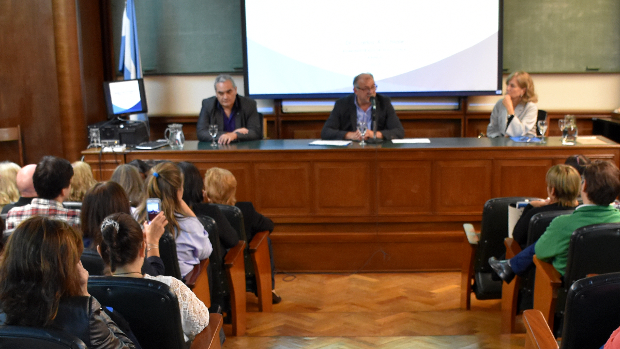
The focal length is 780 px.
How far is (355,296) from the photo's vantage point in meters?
5.18

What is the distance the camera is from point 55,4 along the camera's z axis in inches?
290

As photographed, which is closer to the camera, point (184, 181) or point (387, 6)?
point (184, 181)

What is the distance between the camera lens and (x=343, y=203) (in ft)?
18.8

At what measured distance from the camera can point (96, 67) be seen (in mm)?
7879

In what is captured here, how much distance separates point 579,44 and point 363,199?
3.39 meters

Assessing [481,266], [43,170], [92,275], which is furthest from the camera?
[481,266]

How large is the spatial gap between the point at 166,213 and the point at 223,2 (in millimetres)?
4653

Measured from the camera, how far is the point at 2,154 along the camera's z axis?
7593mm

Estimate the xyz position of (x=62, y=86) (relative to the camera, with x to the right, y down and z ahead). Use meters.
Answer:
(-2.28, -0.81, 7.44)

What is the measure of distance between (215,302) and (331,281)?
4.91ft

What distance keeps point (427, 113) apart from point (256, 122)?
208cm

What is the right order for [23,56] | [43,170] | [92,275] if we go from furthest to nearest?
[23,56] > [43,170] > [92,275]

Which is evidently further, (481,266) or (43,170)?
(481,266)

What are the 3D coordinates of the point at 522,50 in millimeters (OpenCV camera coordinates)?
(2141, -1253, 7738)

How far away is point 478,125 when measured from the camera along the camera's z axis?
788 centimetres

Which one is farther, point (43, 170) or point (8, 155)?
point (8, 155)

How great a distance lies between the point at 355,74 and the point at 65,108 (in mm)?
2752

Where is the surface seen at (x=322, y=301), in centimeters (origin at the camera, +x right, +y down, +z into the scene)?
(8, 84, 509)

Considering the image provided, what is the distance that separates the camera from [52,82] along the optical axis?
7445 mm

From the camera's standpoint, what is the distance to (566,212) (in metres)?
3.73

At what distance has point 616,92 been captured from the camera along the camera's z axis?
782cm

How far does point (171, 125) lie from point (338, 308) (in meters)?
2.18
